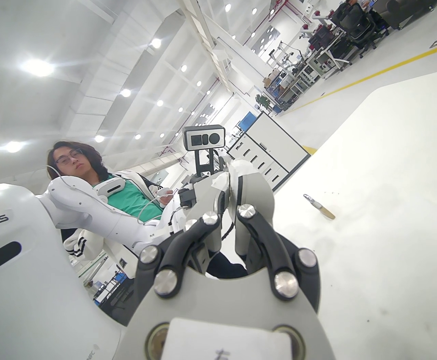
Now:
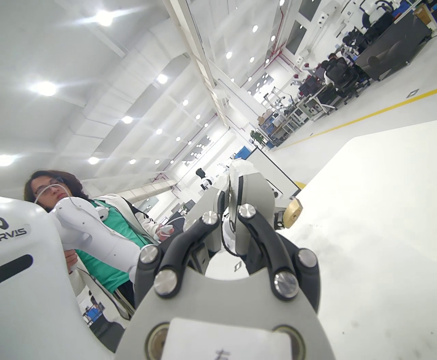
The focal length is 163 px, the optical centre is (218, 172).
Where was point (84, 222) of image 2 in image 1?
[81, 202]
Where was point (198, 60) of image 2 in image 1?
[193, 17]
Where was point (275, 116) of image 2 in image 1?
[282, 76]
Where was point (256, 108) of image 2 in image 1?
[261, 69]
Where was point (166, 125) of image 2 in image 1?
[166, 95]
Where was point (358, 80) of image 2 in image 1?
[376, 30]
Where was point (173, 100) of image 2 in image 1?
[170, 67]
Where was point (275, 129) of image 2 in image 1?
[283, 91]
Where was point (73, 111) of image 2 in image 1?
[67, 90]
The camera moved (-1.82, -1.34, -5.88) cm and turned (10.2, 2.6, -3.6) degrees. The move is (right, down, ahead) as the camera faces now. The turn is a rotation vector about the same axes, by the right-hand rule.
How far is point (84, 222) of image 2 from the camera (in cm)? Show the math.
Same point in image 1: (81, 202)
Lens distortion: too large to triangulate
Depth by eye: about 48.7 cm
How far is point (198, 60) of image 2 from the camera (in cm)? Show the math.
Same point in image 1: (193, 17)
Lens distortion: too large to triangulate
Depth by eye: about 378.0 cm
